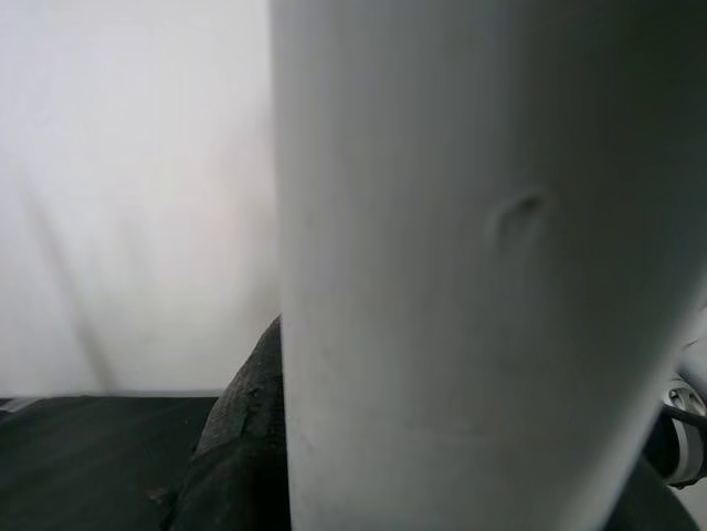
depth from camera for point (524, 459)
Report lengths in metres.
0.093 m
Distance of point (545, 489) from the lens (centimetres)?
8.8 cm
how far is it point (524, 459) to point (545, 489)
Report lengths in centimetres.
0.7 cm
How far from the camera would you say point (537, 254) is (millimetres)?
125 mm
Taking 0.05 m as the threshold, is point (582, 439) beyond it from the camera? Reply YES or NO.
YES
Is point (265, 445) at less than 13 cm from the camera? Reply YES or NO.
YES
